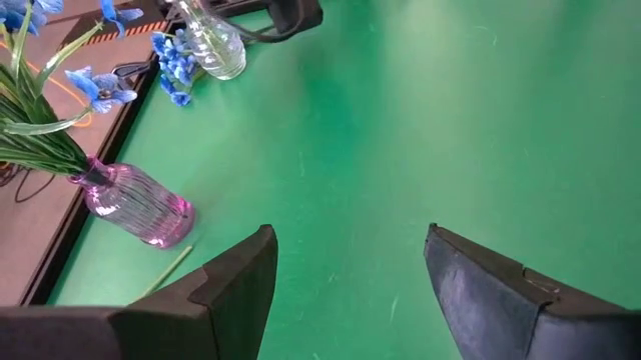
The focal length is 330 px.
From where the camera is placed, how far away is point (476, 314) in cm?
7.6

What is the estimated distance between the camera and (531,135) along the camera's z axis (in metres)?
0.322

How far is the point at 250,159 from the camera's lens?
412mm

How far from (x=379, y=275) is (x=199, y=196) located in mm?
243

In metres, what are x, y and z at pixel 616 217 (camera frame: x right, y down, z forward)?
(0.241, 0.028, 0.264)

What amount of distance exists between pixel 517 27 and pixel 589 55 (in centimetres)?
8.9

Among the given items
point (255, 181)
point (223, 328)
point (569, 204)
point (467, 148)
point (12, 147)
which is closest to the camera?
point (223, 328)

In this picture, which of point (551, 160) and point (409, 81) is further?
point (409, 81)

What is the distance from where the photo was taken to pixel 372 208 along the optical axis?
12.99 inches

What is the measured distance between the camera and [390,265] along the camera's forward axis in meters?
0.296

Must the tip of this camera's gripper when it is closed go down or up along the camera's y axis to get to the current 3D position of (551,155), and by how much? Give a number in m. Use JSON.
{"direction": "up", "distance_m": 0.045}

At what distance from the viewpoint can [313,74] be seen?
46.1 cm

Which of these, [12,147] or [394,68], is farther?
[394,68]

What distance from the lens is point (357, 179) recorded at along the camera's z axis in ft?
1.157

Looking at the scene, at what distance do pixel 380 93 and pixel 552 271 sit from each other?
0.262 metres

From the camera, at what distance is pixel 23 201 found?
20.04 inches

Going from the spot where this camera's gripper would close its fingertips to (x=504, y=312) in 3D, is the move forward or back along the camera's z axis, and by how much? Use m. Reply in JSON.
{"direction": "back", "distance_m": 0.043}

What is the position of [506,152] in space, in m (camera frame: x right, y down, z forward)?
(0.181, -0.030, 0.320)

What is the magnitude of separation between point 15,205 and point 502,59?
735mm

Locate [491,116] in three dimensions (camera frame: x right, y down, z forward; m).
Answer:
(0.180, -0.071, 0.346)

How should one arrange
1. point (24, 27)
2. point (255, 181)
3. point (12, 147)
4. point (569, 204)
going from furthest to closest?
1. point (255, 181)
2. point (569, 204)
3. point (12, 147)
4. point (24, 27)

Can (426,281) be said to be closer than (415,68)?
Yes

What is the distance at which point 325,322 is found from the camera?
0.939ft

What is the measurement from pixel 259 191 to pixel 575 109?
1.127ft

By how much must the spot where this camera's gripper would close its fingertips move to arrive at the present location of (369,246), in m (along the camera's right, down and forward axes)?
(0.034, 0.042, 0.201)

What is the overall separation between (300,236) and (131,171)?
18.3 cm

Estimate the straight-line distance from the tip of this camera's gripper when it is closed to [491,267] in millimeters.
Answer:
46
